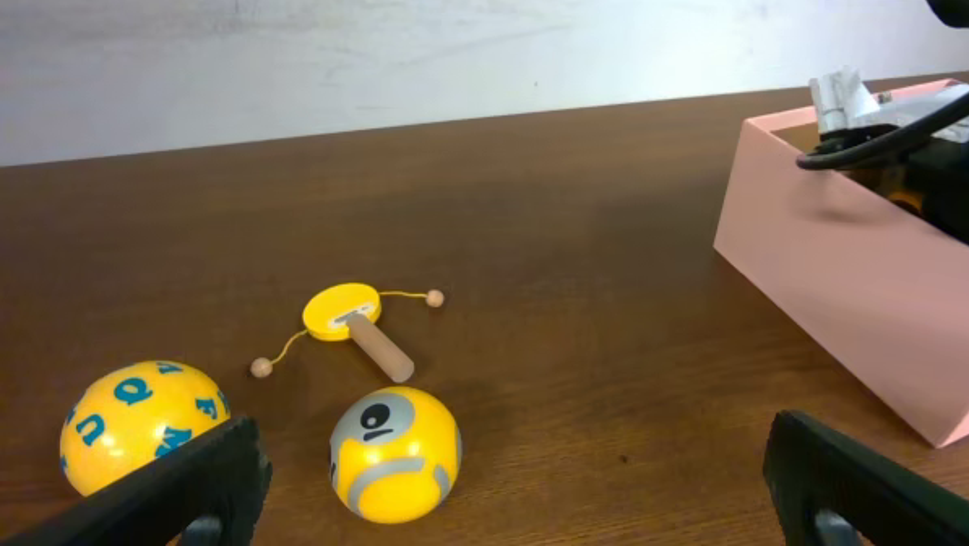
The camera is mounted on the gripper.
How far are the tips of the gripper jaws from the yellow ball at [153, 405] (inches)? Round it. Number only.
8

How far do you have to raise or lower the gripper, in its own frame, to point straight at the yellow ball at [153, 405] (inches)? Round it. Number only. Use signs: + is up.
-3

